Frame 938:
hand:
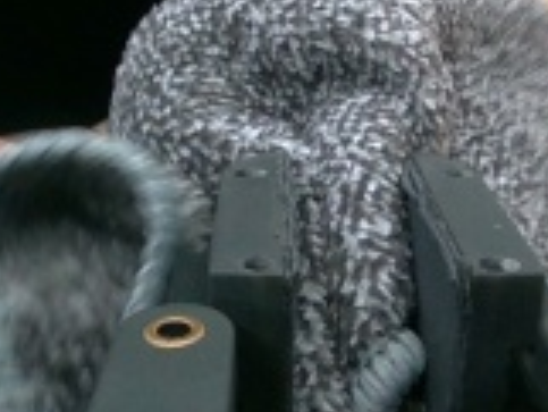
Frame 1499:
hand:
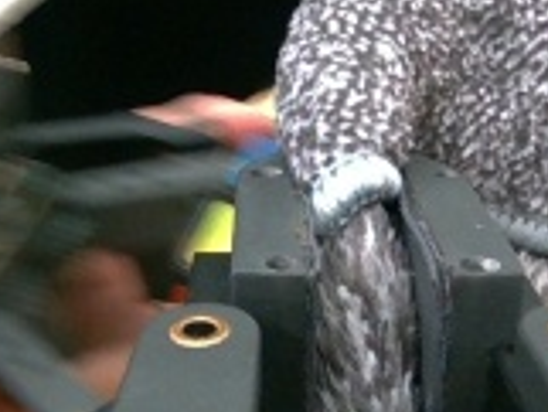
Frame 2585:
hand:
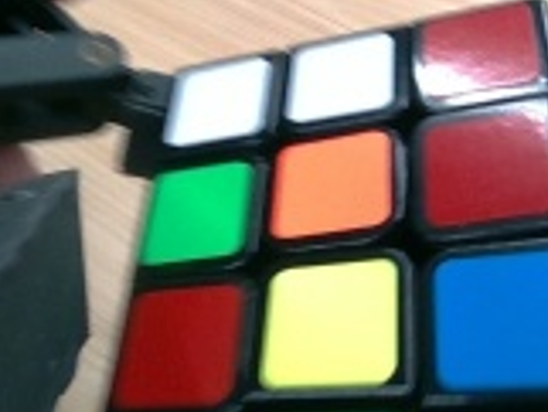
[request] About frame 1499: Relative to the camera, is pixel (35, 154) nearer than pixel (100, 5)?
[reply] yes
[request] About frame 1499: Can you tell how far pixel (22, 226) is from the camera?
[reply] The photo places pixel (22, 226) at a depth of 6.9 inches.
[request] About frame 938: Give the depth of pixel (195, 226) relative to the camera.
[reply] The range from the camera to pixel (195, 226) is 3.9 inches.
